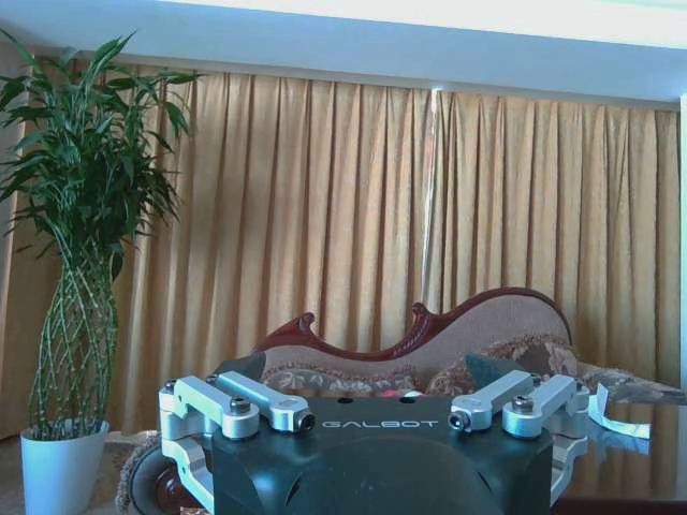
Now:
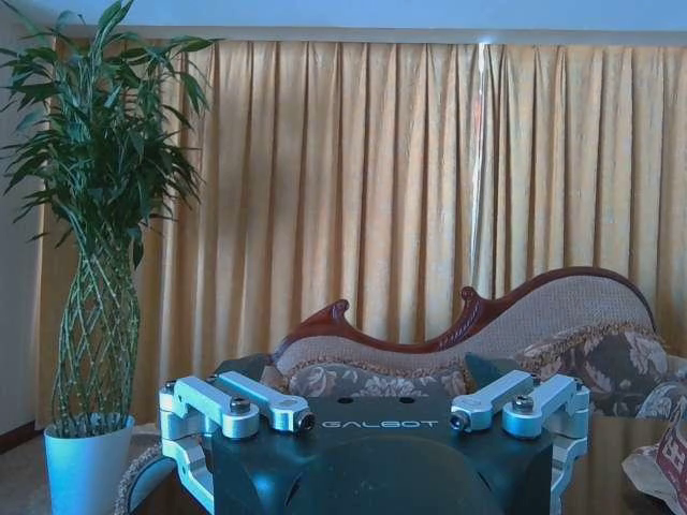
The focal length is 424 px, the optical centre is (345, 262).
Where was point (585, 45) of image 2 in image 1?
[519, 97]
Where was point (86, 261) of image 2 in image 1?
[69, 273]
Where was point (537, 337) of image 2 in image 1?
[475, 347]
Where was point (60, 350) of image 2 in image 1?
[41, 357]
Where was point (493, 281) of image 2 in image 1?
[441, 298]
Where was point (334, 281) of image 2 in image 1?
[299, 295]
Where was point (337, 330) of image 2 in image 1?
[304, 340]
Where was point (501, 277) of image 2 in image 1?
[448, 294]
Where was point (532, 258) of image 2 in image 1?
[475, 278]
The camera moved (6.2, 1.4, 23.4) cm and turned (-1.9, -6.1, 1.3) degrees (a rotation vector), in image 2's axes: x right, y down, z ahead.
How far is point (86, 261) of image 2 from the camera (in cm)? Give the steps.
Match in image 1: (69, 273)
Lens distortion: small
Corrected for the turn = (69, 273) rotated by (1.9, 6.1, -1.3) degrees = (130, 264)
Disparity in x = 130 - 86 = 44 px
Pixels from centre = 130 - 345 = -215 px
Depth = (focal length * move right - pixels from centre * move ahead) / disparity = (424 * 6.2 - (-215) * 23.4) / 44 = (2628.8 - (-5031)) / 44 = 7659.8 / 44 = 174.1 cm
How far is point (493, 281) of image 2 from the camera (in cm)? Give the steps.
Match in image 1: (441, 298)
Lens distortion: small
Corrected for the turn = (441, 298) rotated by (1.9, 6.1, -1.3) degrees = (490, 282)
Disparity in x = 490 - 493 = -3 px, too small to triangulate
Depth by eye ~ 239.5 cm
